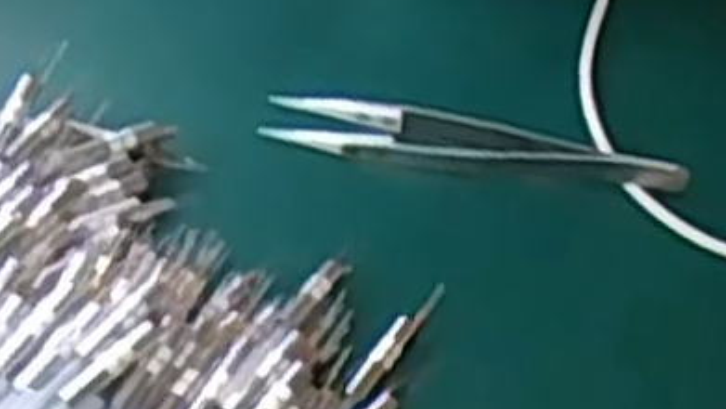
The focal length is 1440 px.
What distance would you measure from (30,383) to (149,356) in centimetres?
2.9

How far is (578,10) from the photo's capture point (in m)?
0.479

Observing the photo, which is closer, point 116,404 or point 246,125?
point 116,404

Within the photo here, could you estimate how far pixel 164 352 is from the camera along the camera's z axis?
1.193 feet

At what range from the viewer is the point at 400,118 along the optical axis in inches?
17.20

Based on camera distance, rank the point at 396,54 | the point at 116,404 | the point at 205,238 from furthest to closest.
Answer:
the point at 396,54 → the point at 205,238 → the point at 116,404

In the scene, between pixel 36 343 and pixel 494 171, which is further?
pixel 494 171

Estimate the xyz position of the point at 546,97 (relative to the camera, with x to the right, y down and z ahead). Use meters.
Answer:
(0.062, -0.036, 0.479)

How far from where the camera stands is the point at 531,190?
1.386ft

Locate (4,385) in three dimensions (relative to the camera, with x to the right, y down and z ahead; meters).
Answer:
(-0.087, 0.044, 0.357)

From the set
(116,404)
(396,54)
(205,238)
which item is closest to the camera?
(116,404)

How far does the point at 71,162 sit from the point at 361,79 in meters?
0.111

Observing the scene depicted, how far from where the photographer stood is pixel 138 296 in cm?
36.9

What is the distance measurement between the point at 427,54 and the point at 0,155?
14.6 cm

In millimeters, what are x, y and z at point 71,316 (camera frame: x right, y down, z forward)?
(-73, 28, 366)

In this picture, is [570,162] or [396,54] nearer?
[570,162]

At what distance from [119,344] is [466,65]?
17.5 centimetres

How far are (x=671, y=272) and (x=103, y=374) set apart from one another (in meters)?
0.165

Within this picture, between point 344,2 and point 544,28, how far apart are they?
0.068m

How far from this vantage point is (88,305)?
0.367 m

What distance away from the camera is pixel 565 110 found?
47.6 centimetres

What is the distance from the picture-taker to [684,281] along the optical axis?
0.413 metres

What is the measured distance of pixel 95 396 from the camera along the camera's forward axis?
0.355 m
